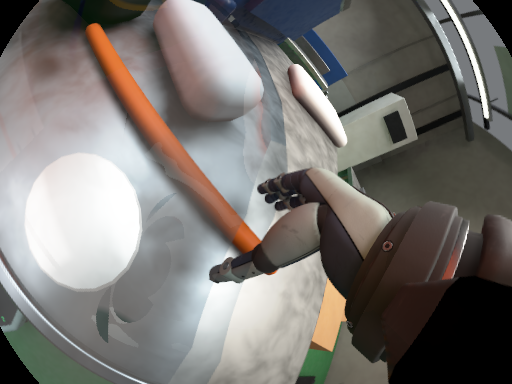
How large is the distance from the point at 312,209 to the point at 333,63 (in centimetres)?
366.1

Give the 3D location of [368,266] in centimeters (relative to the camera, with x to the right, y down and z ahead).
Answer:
(3.5, 2.3, 4.3)

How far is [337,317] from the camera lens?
3.576 ft

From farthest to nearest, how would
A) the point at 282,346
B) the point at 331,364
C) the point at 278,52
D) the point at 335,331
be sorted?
1. the point at 331,364
2. the point at 335,331
3. the point at 278,52
4. the point at 282,346

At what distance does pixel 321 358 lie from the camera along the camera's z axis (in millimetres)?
1437

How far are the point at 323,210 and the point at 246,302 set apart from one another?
0.147m

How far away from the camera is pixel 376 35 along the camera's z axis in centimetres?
234.6

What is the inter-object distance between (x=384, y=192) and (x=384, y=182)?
40.1 cm

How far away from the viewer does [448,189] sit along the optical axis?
2.046m

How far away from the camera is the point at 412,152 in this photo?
3.574m

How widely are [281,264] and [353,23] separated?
17.942ft

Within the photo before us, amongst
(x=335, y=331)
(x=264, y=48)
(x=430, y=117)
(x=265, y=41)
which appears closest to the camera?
(x=264, y=48)

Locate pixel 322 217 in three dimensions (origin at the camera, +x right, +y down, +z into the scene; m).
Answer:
(0.030, 0.012, 0.075)

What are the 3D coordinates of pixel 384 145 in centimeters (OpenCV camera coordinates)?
(258.3, -93.5, 275.6)

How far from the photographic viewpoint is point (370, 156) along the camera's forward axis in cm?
303.7

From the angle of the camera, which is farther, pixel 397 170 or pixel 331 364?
pixel 397 170

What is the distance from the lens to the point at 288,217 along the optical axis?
83 mm

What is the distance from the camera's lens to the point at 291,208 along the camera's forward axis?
0.597 ft

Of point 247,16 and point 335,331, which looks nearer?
point 247,16

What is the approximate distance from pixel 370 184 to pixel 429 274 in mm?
5171

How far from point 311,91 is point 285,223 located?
1.779 ft

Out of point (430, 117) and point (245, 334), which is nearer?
point (245, 334)

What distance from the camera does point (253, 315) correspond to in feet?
0.532
